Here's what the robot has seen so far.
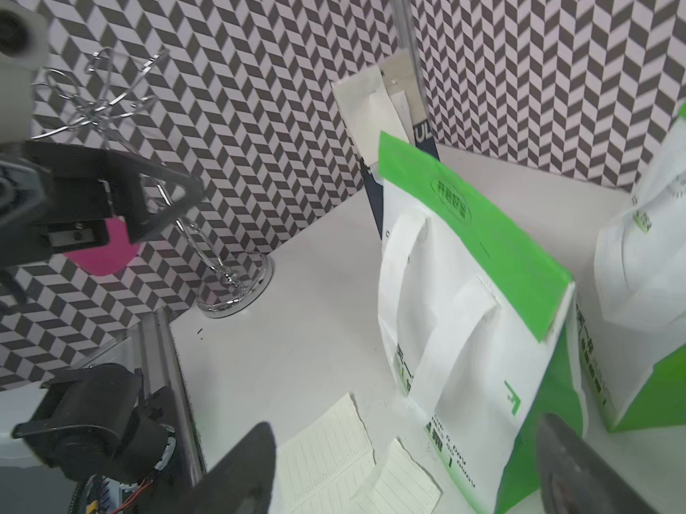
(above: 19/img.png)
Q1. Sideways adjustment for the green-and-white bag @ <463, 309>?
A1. Right: 4.1cm

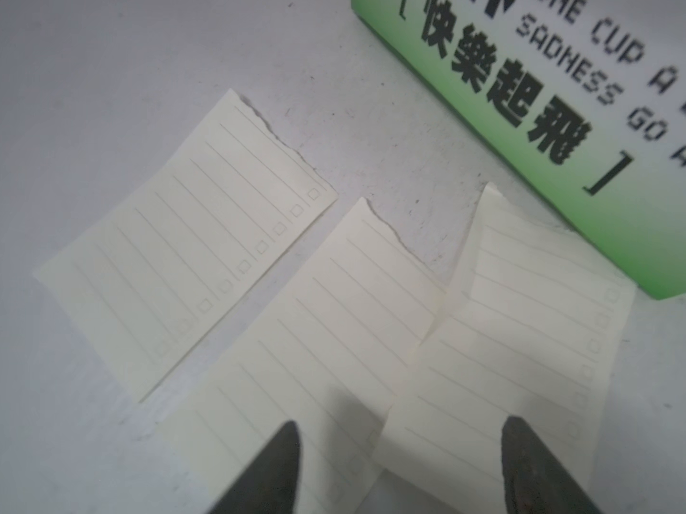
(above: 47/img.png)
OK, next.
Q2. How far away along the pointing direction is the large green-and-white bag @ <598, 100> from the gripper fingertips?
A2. Approximately 5.2cm

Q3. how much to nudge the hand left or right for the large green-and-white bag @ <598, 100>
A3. Right: 6.4cm

